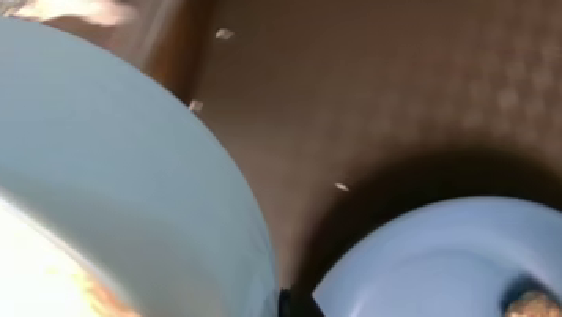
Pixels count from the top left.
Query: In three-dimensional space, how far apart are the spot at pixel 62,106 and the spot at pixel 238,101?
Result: approximately 216 millimeters
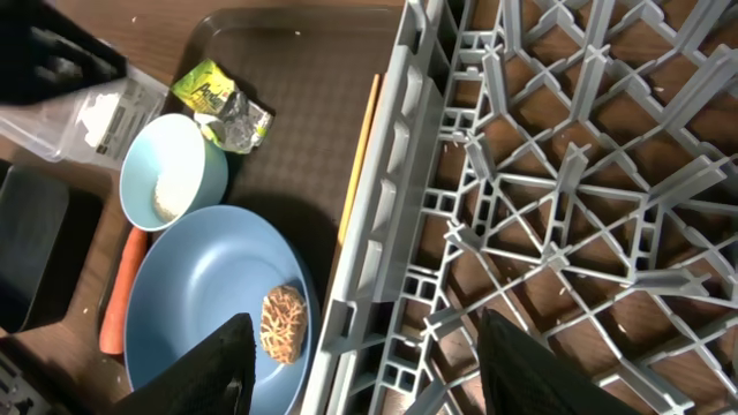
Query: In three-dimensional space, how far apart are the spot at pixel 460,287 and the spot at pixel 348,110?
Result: approximately 185 millimeters
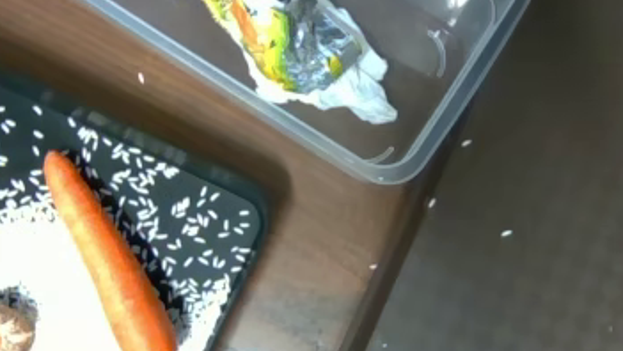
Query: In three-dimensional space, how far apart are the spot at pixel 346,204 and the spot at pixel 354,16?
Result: approximately 121 millimeters
